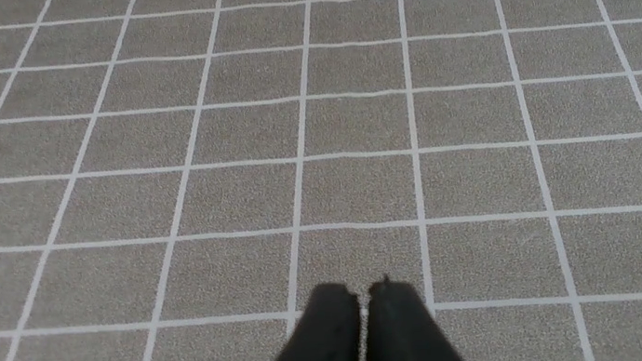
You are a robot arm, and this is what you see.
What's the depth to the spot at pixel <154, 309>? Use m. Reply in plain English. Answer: From the look of it, the spot at pixel <154, 309> is 0.297 m from the camera.
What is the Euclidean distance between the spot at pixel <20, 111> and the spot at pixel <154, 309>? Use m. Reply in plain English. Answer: In the real scene, the spot at pixel <20, 111> and the spot at pixel <154, 309> are separated by 0.142 m, point to point.
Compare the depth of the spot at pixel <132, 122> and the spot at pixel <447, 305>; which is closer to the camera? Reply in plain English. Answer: Out of the spot at pixel <132, 122> and the spot at pixel <447, 305>, closest to the camera is the spot at pixel <447, 305>.
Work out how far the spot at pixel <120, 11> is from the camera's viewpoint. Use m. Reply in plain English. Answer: In camera coordinates, the spot at pixel <120, 11> has a depth of 0.440 m.
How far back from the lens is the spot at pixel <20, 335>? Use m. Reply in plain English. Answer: From the viewpoint of this photo, the spot at pixel <20, 335> is 0.295 m away.
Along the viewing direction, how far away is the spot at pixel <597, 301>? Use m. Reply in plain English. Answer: In this image, the depth of the spot at pixel <597, 301> is roughly 0.280 m.
